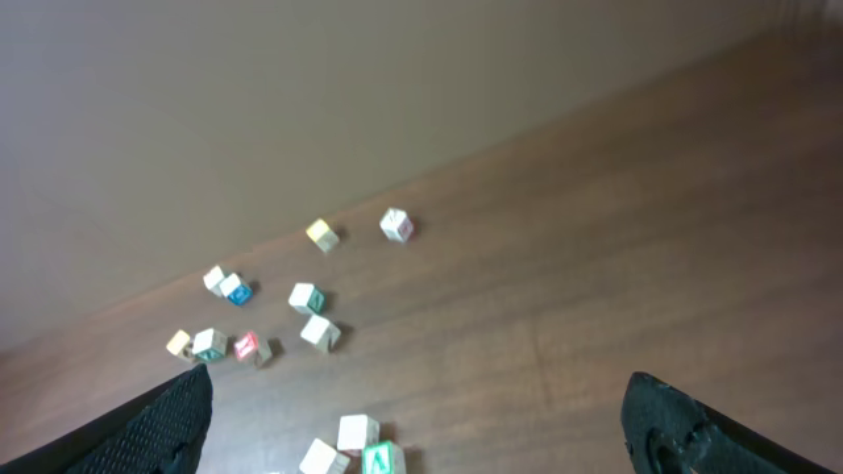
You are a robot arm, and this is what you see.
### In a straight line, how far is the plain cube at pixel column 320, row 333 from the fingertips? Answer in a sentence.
Distance from the claw tips to the plain cube at pixel column 320, row 333 is estimated at 17 inches.

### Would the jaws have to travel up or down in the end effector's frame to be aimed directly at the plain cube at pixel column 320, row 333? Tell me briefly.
The gripper should go down.

